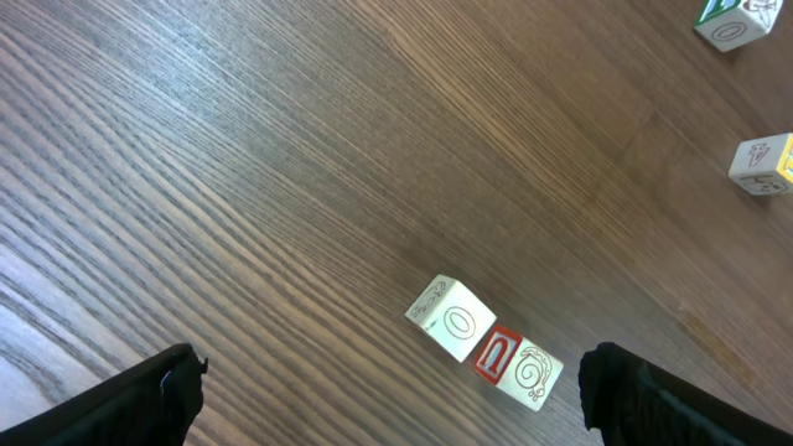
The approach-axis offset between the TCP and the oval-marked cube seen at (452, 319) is 9 cm.
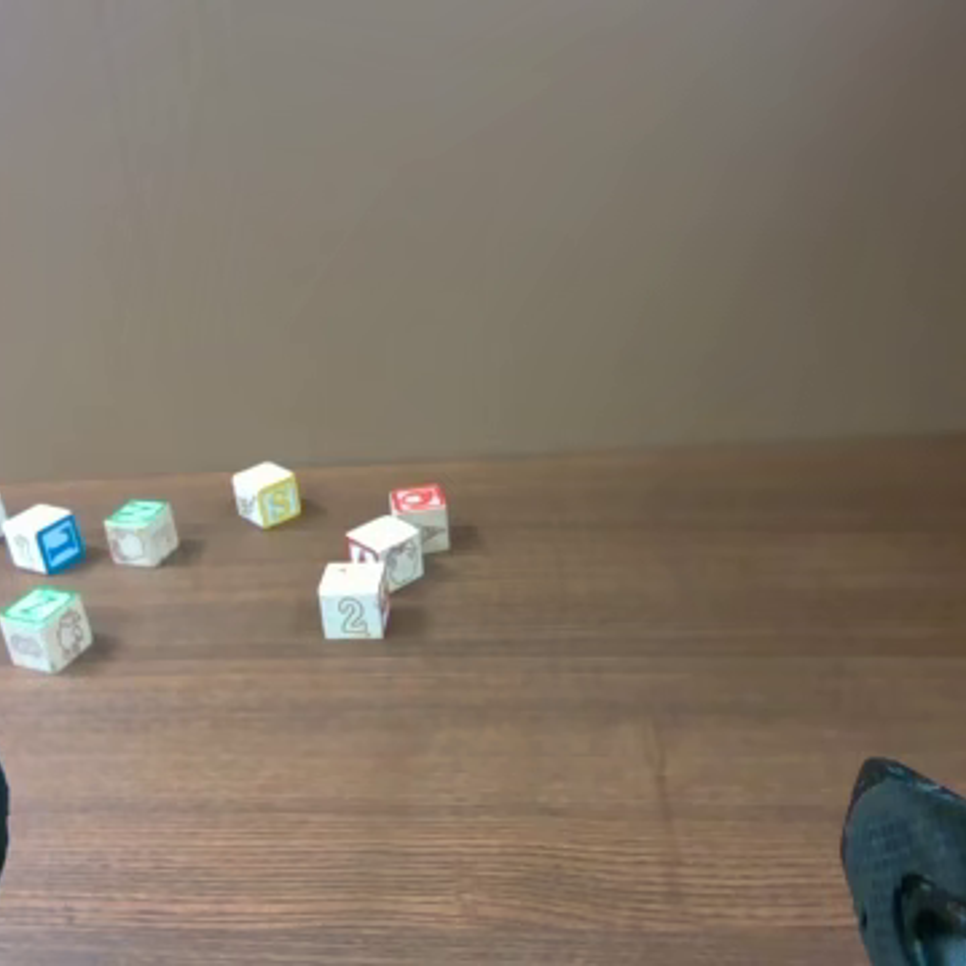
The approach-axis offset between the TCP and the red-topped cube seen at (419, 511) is 37 cm.
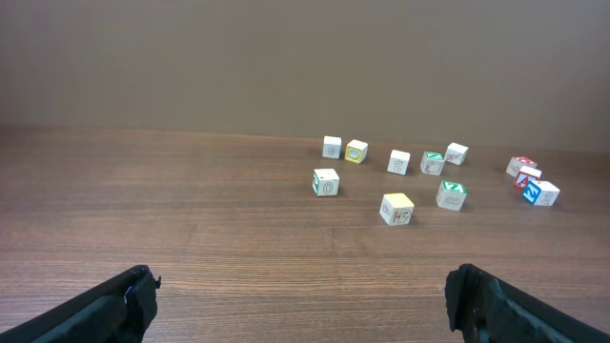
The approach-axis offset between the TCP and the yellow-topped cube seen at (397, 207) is 26 cm.
